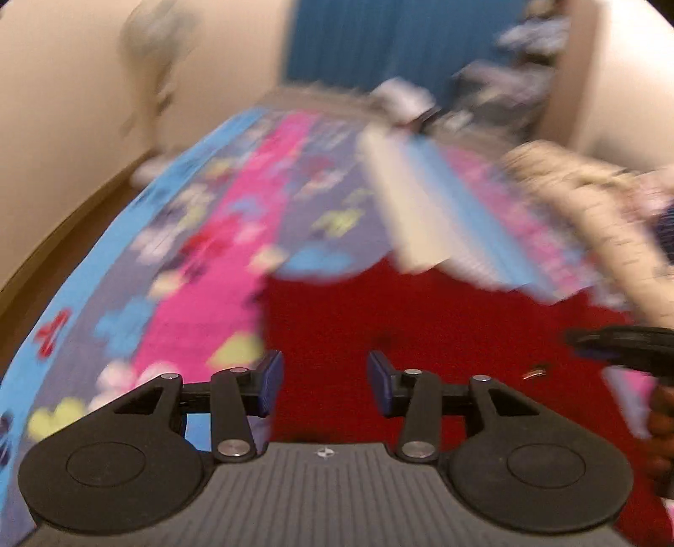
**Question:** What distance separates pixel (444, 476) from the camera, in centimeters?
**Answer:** Approximately 5.1 cm.

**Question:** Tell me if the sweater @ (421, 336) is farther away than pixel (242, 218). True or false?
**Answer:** False.

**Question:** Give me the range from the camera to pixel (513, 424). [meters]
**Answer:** Approximately 0.062 m.

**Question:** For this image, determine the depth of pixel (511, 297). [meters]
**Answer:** Approximately 0.424 m.

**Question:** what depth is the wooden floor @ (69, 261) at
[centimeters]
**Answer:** Approximately 98.6 cm.

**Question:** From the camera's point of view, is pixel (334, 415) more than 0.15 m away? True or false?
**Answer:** True.

